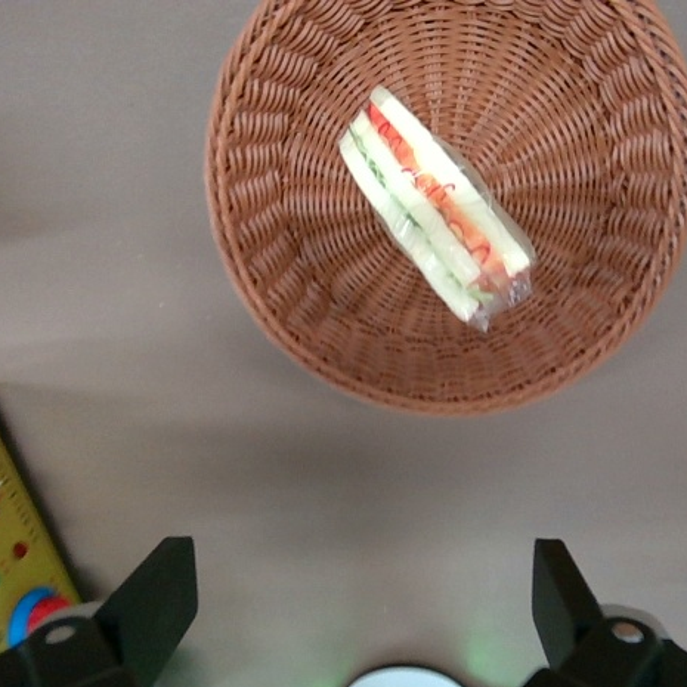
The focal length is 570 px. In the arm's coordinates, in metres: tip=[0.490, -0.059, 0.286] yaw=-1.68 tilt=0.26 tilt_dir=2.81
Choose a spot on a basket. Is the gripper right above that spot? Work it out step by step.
Basket: pixel (563, 96)
Spot straight below the gripper: (413, 284)
Offset right in the picture ≈ 0.093 m
Offset up in the picture ≈ 0.121 m
Picture right, in the arm's axes = (cos(yaw), sin(yaw)) = (cos(-1.68), sin(-1.68)) = (-0.109, -0.994)
Picture up, in the arm's axes = (-sin(yaw), cos(yaw)) = (0.994, -0.109)
Move = offset right × picture right + offset up × picture up = 0.093 × (-0.109, -0.994) + 0.121 × (0.994, -0.109) = (0.110, -0.106) m
Target = tip + move = (0.490, -0.059) + (0.110, -0.106) = (0.600, -0.165) m
Distance to move = √(0.110² + (-0.106)²) = 0.153 m
Lined up (within 0.02 m)? 0.153 ≥ 0.02, so no
